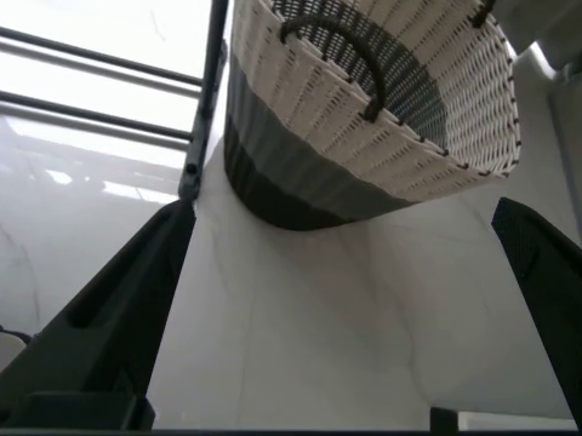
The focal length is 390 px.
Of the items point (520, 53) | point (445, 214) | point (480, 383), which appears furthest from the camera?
point (520, 53)

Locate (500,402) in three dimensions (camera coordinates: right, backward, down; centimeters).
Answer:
(48.2, -87.8, 42.6)

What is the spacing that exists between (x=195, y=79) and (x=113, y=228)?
37.7 cm

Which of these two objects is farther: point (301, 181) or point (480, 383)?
point (480, 383)

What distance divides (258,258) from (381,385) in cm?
37.2

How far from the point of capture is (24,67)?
0.83m

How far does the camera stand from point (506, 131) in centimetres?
55.4

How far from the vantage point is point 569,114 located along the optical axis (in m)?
1.23

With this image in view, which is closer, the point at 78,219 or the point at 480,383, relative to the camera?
the point at 78,219

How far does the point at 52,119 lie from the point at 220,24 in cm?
41.4

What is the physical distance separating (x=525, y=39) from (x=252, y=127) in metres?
1.08

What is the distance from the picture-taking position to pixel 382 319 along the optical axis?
2.850ft

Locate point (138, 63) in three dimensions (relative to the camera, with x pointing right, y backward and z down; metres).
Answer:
(-0.328, -0.870, -0.335)

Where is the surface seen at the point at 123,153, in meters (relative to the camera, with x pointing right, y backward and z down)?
(-0.344, -0.829, -0.134)

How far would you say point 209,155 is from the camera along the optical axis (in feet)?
2.88

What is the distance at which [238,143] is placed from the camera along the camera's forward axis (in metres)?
0.73

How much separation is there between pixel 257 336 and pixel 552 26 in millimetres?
1249

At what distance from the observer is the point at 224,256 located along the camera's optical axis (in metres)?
0.82

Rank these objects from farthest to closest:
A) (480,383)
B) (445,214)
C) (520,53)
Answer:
(520,53), (445,214), (480,383)

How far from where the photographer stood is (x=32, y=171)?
76.9 centimetres

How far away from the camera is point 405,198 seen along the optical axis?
24.03 inches

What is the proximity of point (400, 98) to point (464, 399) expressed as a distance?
2.206 feet

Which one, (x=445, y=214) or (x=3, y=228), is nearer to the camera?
(x=3, y=228)
